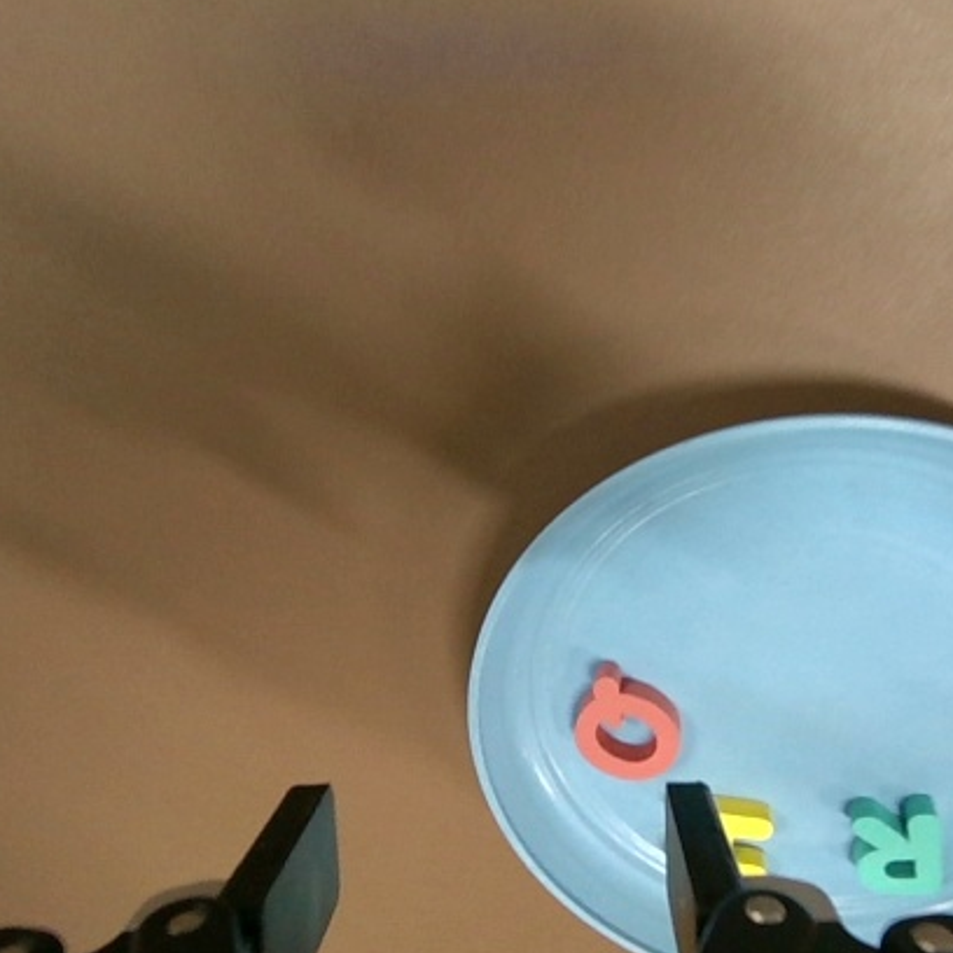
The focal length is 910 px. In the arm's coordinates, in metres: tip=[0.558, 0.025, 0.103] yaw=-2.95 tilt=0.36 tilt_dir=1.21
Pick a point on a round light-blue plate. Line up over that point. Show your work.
Round light-blue plate: at (930, 554)
Going straight down, the gripper lands at: (580, 569)
Offset right in the image ≈ 0.092 m
Offset up in the image ≈ 0.009 m
Image right, in the arm's axes = (cos(yaw), sin(yaw)) = (cos(-2.95), sin(-2.95)) = (-0.982, -0.190)
Image up, in the arm's axes = (-sin(yaw), cos(yaw)) = (0.190, -0.982)
Move = offset right × image right + offset up × image up = 0.092 × (-0.982, -0.190) + 0.009 × (0.190, -0.982) = (-0.089, -0.026) m
Target = tip + move = (0.558, 0.025) + (-0.089, -0.026) = (0.469, -0.001) m
Length of the move = √((-0.089)² + (-0.026)²) = 0.093 m
Lined up already (within 0.02 m)? 0.093 ≥ 0.02, so no
